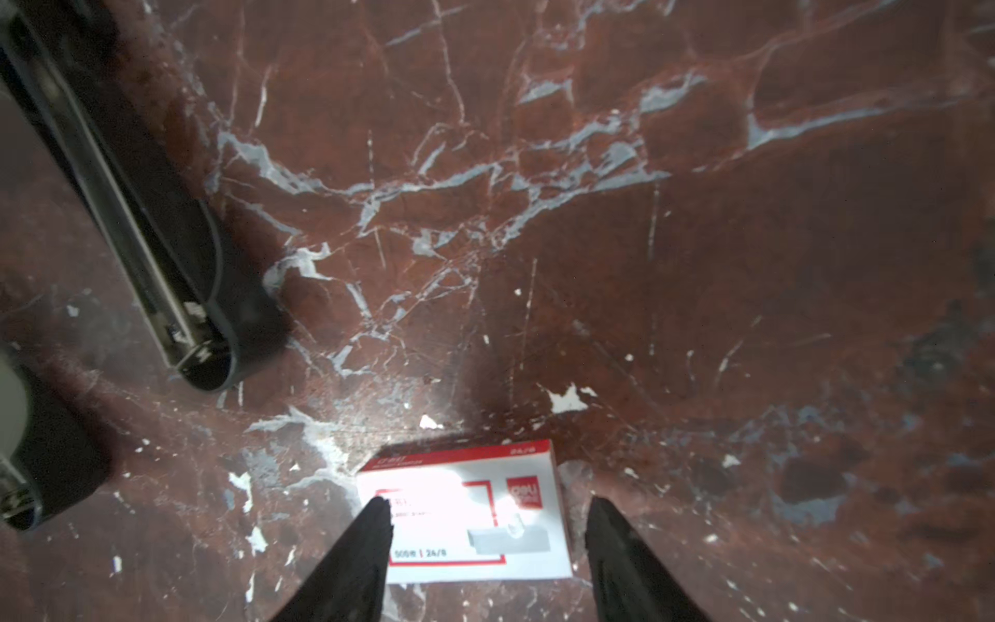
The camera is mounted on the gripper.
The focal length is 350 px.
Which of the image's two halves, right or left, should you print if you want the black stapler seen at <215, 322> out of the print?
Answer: Right
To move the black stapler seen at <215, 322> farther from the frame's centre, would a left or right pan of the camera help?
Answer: Right
